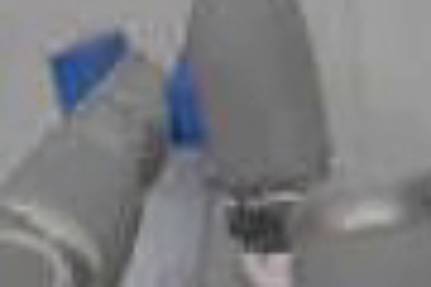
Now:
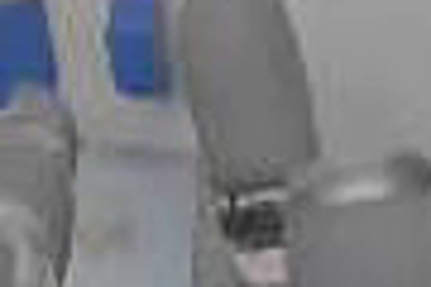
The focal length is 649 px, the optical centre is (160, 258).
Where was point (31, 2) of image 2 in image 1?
[112, 43]
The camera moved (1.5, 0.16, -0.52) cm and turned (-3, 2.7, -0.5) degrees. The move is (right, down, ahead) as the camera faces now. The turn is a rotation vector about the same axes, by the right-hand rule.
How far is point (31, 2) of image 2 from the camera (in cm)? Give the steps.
Match in image 1: (112, 43)
Lens distortion: too large to triangulate
Estimated depth ≈ 15.8 cm
